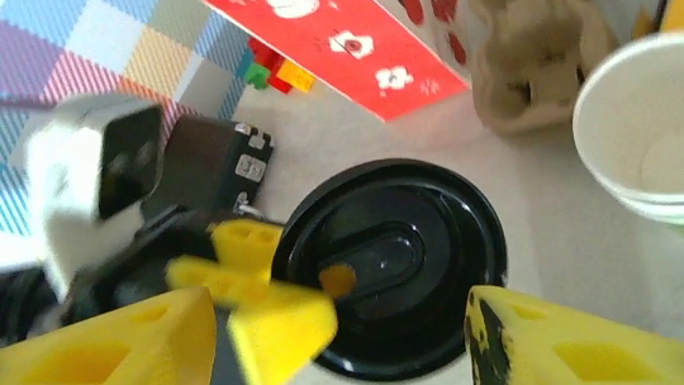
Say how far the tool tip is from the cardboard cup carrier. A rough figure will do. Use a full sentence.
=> The separation between the fingertips and the cardboard cup carrier measures 0.37 meters.
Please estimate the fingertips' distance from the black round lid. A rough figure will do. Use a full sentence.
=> The straight-line distance between the gripper tips and the black round lid is 0.11 meters.
